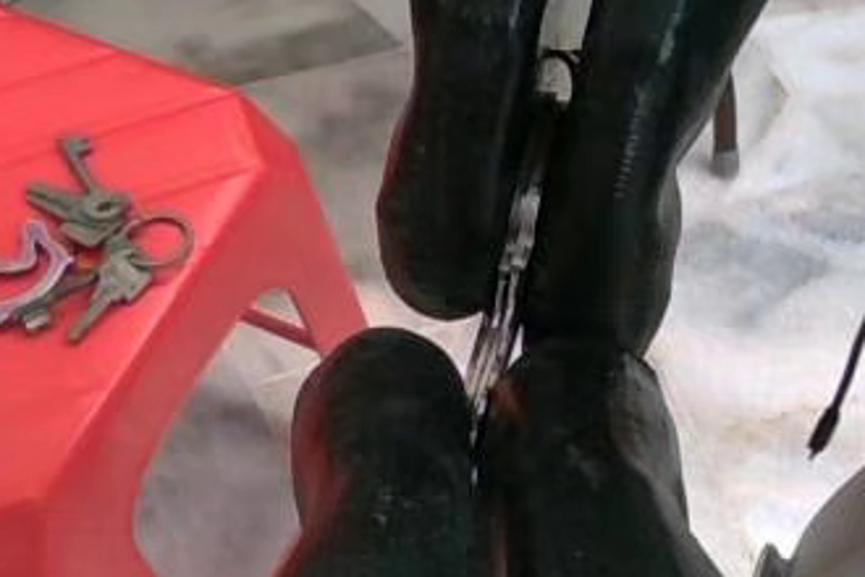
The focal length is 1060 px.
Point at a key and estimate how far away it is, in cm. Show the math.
Pixel: (124, 276)
Edges: (85, 334), (139, 253)
Span in pixels = sqrt((139 - 85)**2 + (334 - 253)**2) = 97 px
Actual span ~ 4.5 cm
Depth = focal length * actual span / span in pixels = 1060 * 4.5 / 97 = 49.2 cm
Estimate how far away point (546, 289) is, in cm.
9.8
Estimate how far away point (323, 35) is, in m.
1.152
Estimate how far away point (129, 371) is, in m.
0.466
